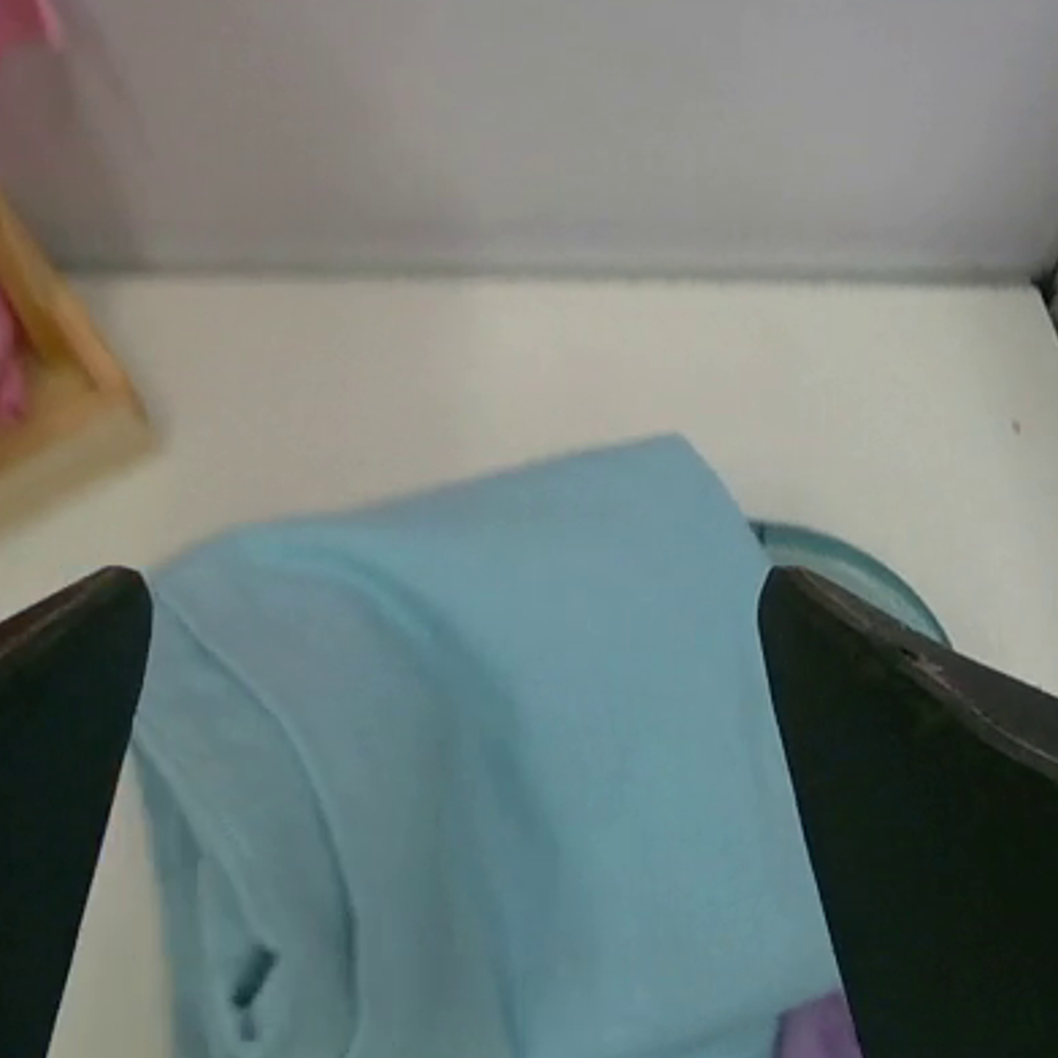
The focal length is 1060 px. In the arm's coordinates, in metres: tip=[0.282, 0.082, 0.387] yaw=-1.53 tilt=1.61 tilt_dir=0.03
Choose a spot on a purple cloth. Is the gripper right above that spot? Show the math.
Purple cloth: at (818, 1043)
Going straight down, the gripper lands at: (521, 1046)
Gap right in the picture: about 0.106 m
Gap up in the picture: about 0.010 m
Picture right, in the arm's axes = (cos(yaw), sin(yaw)) = (cos(-1.53), sin(-1.53)) = (0.041, -0.999)
Picture up, in the arm's axes = (-sin(yaw), cos(yaw)) = (0.999, 0.041)
Move = gap right * picture right + gap up * picture up = 0.106 * (0.041, -0.999) + 0.010 * (0.999, 0.041) = (0.014, -0.105) m
Goal = tip + move = (0.282, 0.082) + (0.014, -0.105) = (0.296, -0.023) m
Length of the move = sqrt(0.014^2 + (-0.105)^2) = 0.106 m
Lined up (within 0.02 m)? 0.106 >= 0.02, so no
